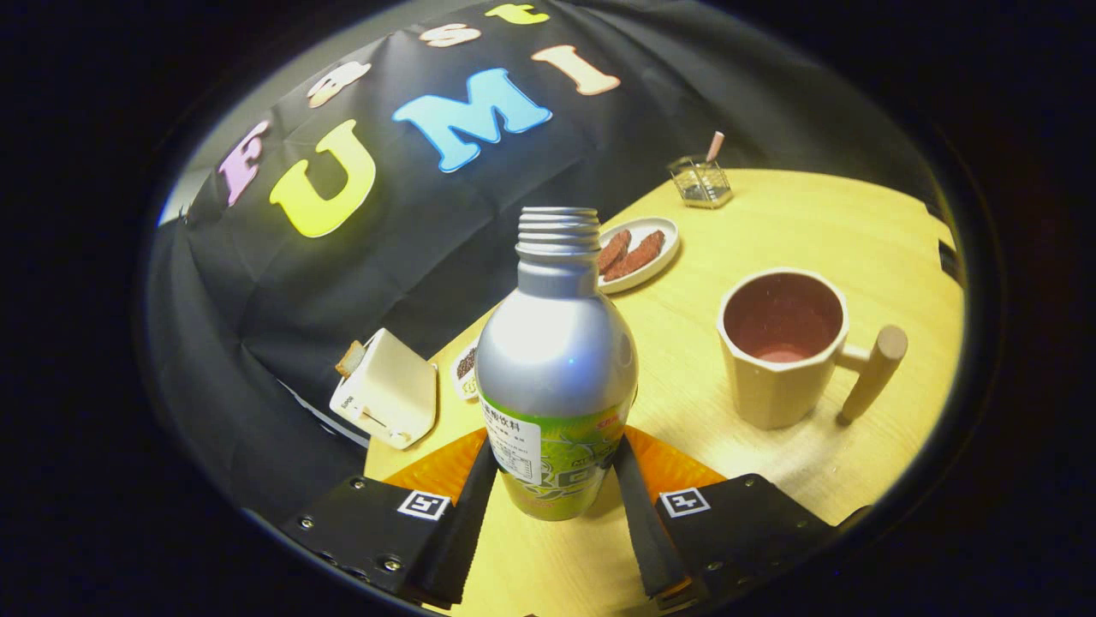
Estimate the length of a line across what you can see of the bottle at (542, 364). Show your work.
Physical size ≈ 5.7 cm
Opposite edges: (476, 376), (636, 347)
Size in pixels = √((636 − 476)² + (376 − 347)²) = 163 px
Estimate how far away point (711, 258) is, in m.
0.342
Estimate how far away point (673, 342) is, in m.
0.281
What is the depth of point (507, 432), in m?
0.094
